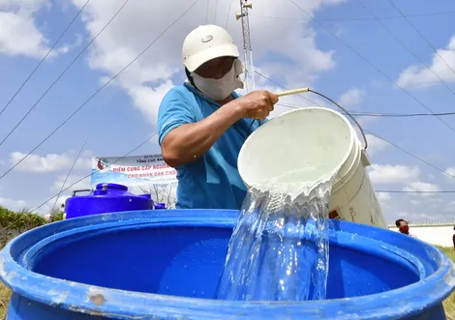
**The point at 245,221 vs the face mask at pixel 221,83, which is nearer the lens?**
the point at 245,221

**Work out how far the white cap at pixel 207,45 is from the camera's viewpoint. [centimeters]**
214.7 centimeters

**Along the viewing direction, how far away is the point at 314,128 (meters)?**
1.975 meters

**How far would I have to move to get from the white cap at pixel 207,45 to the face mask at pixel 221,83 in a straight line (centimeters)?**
15.3 centimeters

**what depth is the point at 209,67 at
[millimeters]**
2194 millimeters

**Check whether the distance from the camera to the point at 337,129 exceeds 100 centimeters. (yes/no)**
yes

